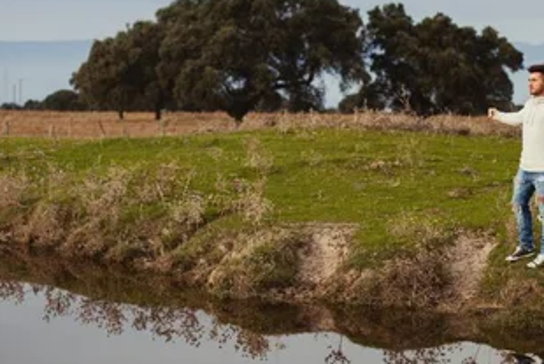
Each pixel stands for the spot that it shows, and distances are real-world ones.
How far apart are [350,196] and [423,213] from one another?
3357 mm

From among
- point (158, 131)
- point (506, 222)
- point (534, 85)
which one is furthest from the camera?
point (158, 131)

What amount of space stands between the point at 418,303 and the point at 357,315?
1342 millimetres

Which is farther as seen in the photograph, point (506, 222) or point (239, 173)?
point (239, 173)

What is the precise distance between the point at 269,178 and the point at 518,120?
12.3 metres

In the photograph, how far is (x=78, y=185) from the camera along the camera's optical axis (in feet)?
111

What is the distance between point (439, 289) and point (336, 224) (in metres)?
4.13

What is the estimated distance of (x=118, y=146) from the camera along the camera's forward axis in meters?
40.1

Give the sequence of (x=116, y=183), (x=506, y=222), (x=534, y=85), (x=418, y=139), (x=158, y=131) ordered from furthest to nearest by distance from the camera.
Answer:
(x=158, y=131)
(x=418, y=139)
(x=116, y=183)
(x=506, y=222)
(x=534, y=85)

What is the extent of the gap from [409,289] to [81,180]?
14.5m

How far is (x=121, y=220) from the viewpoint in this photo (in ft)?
101

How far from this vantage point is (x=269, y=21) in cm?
6436

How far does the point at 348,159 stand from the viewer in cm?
3407

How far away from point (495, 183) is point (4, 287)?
13.3 meters

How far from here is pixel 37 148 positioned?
4152cm

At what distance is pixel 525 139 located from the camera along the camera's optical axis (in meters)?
21.2

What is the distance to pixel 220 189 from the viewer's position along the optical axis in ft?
103

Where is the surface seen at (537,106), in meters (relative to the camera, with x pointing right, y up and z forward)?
(5.09, 1.44, 20.72)

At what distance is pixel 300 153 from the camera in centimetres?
3531

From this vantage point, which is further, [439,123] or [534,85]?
[439,123]

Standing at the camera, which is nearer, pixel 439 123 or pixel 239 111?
pixel 439 123

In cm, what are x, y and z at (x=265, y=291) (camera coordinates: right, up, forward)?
(-13, -246, 2508)

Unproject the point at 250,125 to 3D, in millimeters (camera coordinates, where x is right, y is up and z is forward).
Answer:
(-869, 2243, 44008)
